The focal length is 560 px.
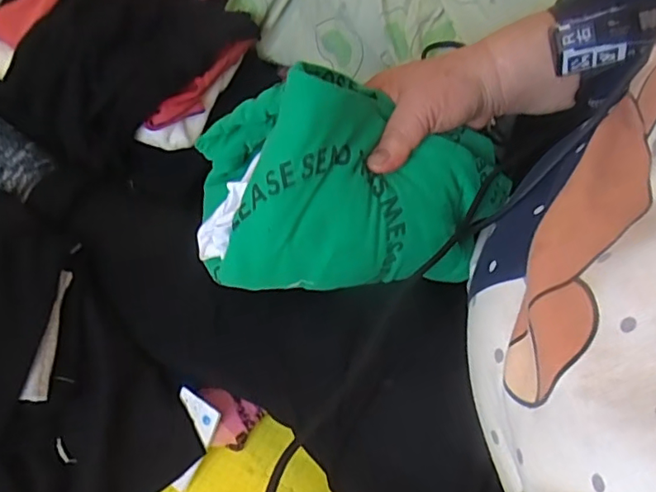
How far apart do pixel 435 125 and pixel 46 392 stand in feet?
1.181

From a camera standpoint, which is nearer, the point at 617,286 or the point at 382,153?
the point at 617,286

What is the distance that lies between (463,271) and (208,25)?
0.390 metres

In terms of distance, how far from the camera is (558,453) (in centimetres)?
23.1

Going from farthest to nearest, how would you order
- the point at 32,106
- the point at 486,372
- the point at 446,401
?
the point at 32,106, the point at 446,401, the point at 486,372

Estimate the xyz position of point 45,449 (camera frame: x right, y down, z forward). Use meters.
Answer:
(-0.226, 0.163, 0.447)

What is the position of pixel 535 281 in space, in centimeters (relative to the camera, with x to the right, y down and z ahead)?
(10.1, 1.7, 27.3)

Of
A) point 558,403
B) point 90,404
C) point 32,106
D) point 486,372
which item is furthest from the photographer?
point 32,106

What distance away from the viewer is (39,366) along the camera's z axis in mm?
443

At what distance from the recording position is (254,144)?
41.5cm

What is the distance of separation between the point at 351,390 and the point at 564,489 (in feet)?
0.643

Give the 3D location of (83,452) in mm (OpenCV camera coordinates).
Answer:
(-202, 171, 462)

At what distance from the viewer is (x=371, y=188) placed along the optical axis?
0.378 metres

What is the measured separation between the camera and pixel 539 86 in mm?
398

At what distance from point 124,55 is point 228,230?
11.87 inches

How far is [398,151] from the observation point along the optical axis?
38.3 cm

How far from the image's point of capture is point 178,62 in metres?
0.582

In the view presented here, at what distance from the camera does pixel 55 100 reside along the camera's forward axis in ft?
1.867

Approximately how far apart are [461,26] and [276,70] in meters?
0.250

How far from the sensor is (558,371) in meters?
0.235

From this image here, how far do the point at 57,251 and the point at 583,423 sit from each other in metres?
0.445

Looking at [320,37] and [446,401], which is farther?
[320,37]

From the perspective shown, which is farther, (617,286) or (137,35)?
(137,35)
